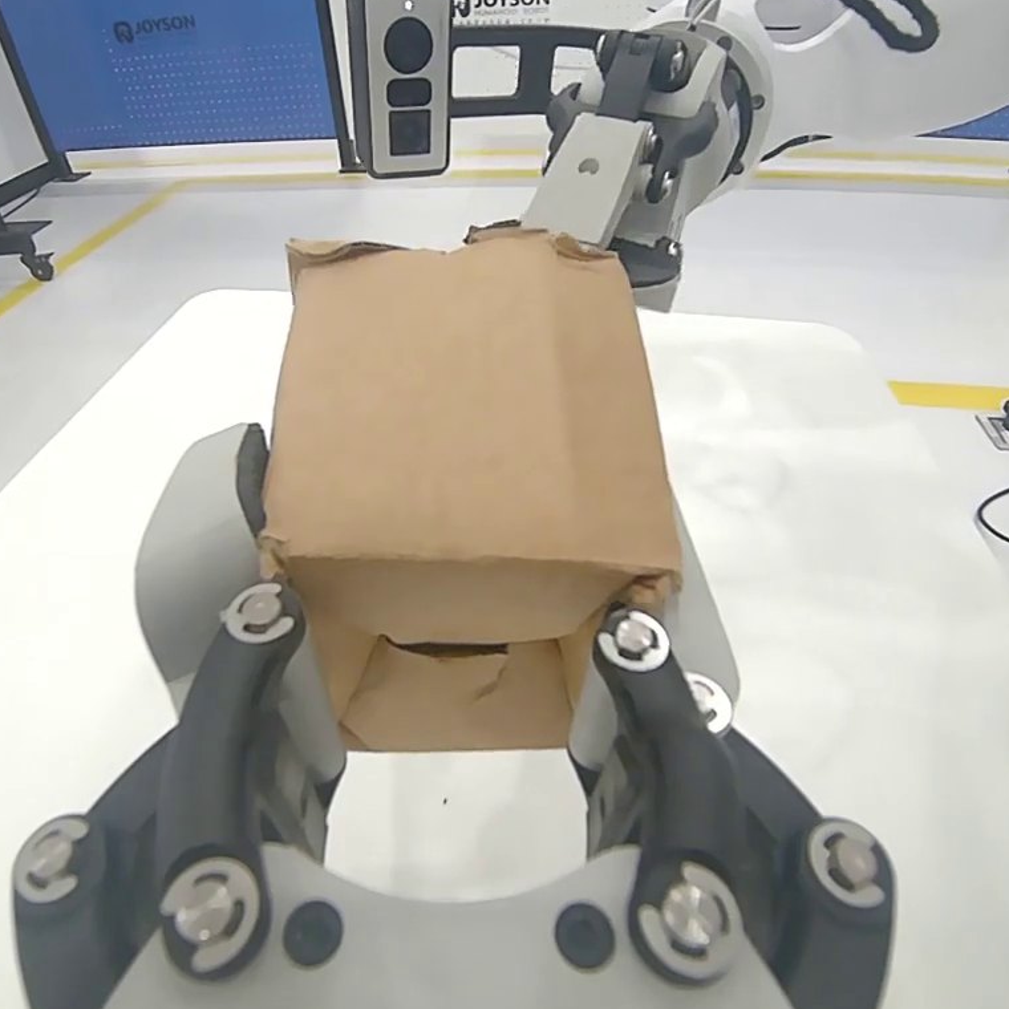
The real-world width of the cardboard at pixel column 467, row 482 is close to three inches.
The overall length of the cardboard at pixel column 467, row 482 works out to four inches.
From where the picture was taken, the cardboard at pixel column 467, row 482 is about four inches away.
